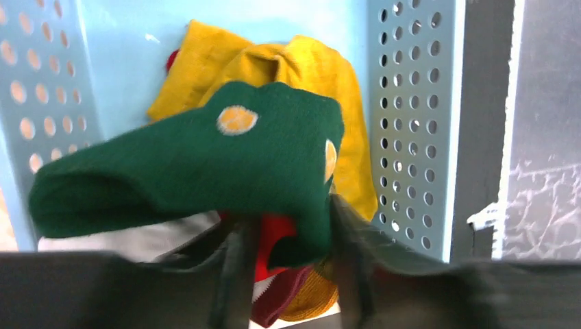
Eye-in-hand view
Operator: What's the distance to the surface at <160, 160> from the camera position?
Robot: 11.1 cm.
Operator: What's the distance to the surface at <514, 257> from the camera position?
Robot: 30.5 cm.
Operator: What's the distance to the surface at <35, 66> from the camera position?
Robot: 13.0 cm.
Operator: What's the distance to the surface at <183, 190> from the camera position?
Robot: 10.9 cm.
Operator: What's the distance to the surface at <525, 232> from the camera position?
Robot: 30.4 cm.
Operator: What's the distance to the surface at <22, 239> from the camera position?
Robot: 11.4 cm.
